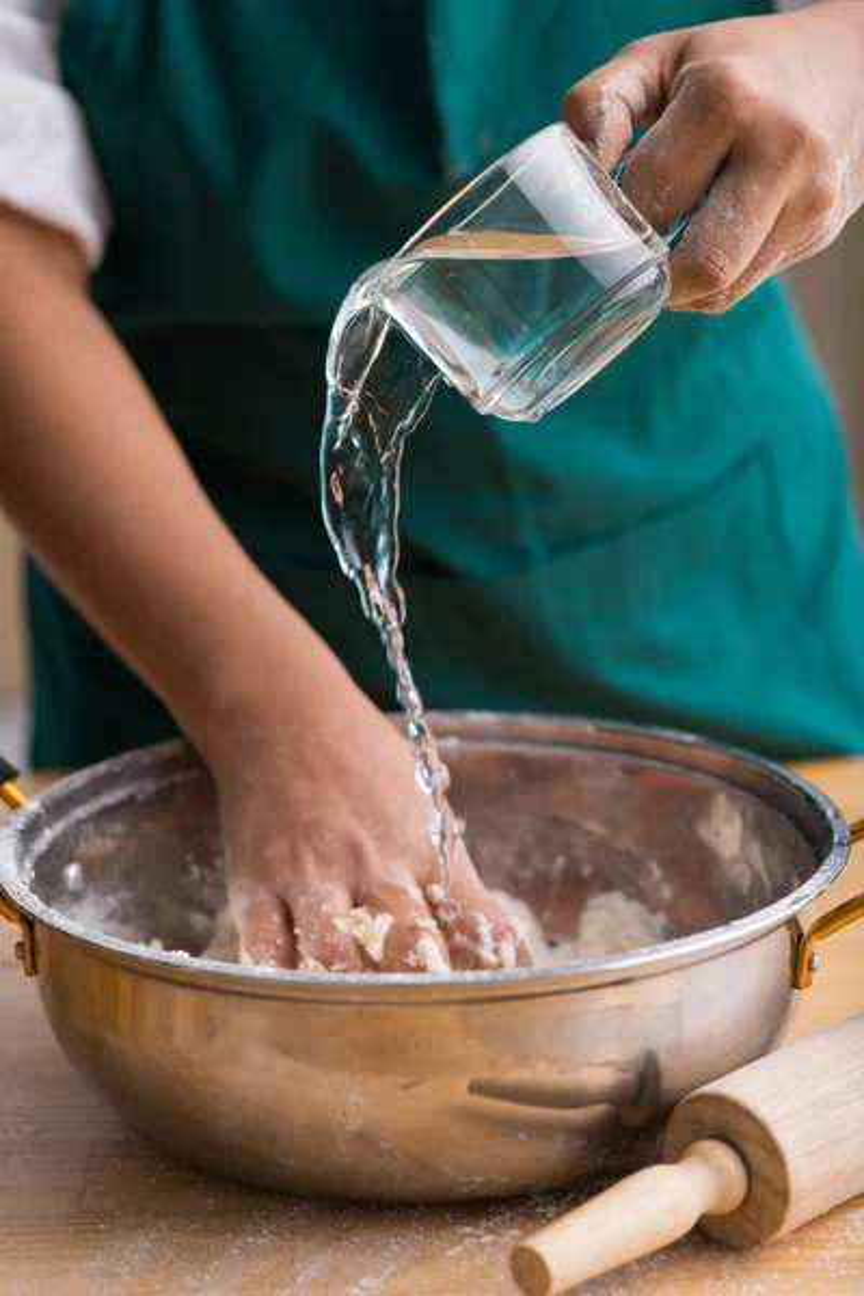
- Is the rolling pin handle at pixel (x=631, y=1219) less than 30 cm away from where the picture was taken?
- No.
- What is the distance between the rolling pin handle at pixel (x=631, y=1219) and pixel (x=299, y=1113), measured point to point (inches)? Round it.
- Roughly 5 in.
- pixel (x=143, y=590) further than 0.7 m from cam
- Yes.
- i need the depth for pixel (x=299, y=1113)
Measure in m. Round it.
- Roughly 0.85 m.
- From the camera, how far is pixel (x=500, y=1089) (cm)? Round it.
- Roughly 84 cm.
